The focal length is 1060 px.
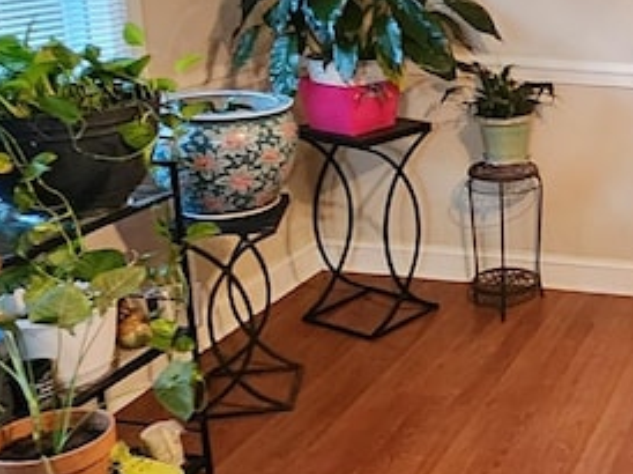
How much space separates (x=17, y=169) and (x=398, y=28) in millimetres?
1529

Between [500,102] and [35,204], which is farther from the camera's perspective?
[500,102]

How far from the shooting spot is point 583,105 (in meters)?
3.65

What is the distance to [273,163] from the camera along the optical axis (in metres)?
2.80

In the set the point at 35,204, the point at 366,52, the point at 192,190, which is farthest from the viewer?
the point at 366,52

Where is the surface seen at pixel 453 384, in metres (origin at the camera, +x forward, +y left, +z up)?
(3.18, -0.40, -0.43)

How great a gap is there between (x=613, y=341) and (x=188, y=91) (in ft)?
5.12

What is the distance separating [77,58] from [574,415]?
65.7 inches

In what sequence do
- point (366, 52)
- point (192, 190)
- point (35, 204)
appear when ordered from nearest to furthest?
point (35, 204), point (192, 190), point (366, 52)

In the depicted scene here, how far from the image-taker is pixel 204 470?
2747mm

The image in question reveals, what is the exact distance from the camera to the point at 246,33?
11.3 ft

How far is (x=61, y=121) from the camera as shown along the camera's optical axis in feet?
6.81

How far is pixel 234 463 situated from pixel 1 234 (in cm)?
93

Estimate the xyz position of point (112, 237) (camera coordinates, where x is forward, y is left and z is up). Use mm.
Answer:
(3117, 600, 2)

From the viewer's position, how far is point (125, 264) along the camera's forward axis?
218 centimetres

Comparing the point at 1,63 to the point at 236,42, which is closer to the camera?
the point at 1,63

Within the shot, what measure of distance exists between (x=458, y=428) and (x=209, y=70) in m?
1.41

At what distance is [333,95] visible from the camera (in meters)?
3.37

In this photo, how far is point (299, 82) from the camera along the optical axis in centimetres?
347

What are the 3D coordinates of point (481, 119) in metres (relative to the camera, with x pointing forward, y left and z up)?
(3.59, -0.56, 0.40)

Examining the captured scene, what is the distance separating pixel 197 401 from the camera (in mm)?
2456

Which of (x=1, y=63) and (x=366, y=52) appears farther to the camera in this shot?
(x=366, y=52)

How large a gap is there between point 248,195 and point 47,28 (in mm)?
699
